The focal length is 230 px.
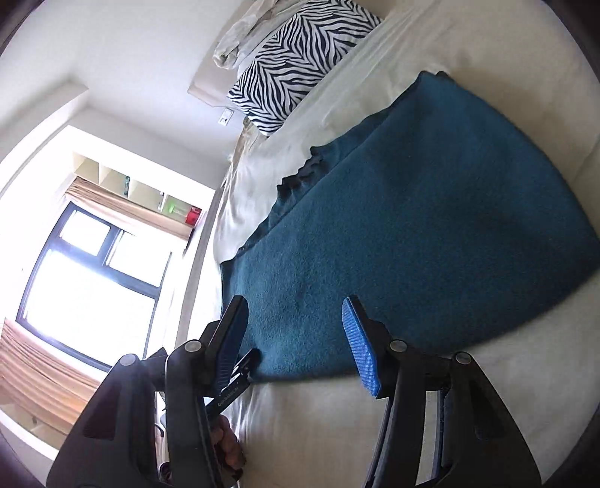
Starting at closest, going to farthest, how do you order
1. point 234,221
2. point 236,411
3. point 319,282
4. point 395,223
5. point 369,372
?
point 369,372 → point 395,223 → point 319,282 → point 236,411 → point 234,221

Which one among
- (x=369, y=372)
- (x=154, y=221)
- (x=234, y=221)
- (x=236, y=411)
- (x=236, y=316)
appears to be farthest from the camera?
(x=154, y=221)

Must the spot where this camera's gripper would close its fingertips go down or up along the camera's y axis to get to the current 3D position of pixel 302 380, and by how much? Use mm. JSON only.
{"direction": "down", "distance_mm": 113}

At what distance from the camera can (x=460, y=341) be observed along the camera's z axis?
11.3 cm

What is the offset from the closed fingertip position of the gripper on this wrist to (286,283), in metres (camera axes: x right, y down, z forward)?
(-0.013, 0.017, 0.179)

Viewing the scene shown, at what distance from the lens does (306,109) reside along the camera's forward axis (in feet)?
1.858

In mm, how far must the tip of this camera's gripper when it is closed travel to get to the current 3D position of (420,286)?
102

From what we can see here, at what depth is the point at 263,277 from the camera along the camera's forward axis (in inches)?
14.58

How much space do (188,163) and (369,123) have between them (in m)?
2.131

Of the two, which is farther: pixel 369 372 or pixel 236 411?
pixel 236 411

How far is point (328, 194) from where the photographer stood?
0.968 feet

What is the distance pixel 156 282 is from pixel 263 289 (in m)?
2.407

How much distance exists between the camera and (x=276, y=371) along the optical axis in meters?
0.257

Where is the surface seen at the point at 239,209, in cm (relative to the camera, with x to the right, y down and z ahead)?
(-17.8, -10.9, 72.3)

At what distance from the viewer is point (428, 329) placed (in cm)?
13.7

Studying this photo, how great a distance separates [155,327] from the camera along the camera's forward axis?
74.50 inches

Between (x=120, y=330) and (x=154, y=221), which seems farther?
(x=154, y=221)

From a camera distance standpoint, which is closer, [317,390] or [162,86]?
[317,390]

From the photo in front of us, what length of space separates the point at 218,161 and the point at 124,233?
140.9 cm

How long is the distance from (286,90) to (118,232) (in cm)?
250.7

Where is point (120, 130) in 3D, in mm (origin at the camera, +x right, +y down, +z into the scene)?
(-1765, -1147, 1615)

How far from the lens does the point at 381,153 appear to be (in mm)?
239

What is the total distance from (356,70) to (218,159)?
82.47 inches

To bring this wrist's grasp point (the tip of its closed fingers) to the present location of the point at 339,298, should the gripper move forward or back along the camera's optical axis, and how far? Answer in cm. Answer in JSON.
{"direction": "forward", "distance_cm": 9.4}

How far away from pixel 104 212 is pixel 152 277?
3.176ft

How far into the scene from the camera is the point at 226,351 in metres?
0.080

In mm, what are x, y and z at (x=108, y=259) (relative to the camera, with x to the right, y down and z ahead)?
(-2073, 181, 1930)
